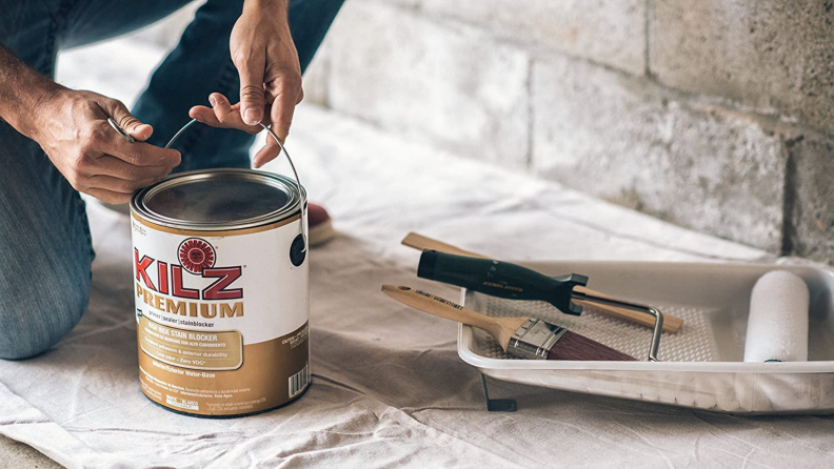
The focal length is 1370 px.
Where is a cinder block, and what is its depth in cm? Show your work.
Location: (656, 153)
Opposite edges: (532, 100), (780, 205)
Size in the image = sqrt((780 - 532)^2 + (205 - 100)^2) = 269 px
Real size: about 35.1 cm
Depth = focal length * real size / size in the image = 1370 * 35.1 / 269 = 178.8 cm
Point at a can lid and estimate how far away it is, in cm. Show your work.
Location: (217, 200)
Opposite edges: (131, 204), (299, 196)
Size in the image = sqrt((299 - 131)^2 + (204 - 196)^2) = 168 px
Real size: about 16.0 cm
Depth = focal length * real size / size in the image = 1370 * 16.0 / 168 = 130.5 cm
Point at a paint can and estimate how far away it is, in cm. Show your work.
Location: (221, 291)
Opposite edges: (217, 169), (225, 415)
Size in the image = sqrt((225 - 217)^2 + (415 - 169)^2) = 246 px
Real size: about 22.9 cm
Depth = focal length * real size / size in the image = 1370 * 22.9 / 246 = 127.5 cm
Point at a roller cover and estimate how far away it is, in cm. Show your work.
Location: (777, 319)
Opposite edges: (773, 361), (783, 270)
Size in the image = sqrt((783 - 773)^2 + (361 - 270)^2) = 92 px
Real size: about 9.1 cm
Depth = focal length * real size / size in the image = 1370 * 9.1 / 92 = 135.5 cm
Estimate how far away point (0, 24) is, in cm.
144.9
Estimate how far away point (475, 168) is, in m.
2.017
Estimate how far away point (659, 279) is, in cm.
149.3
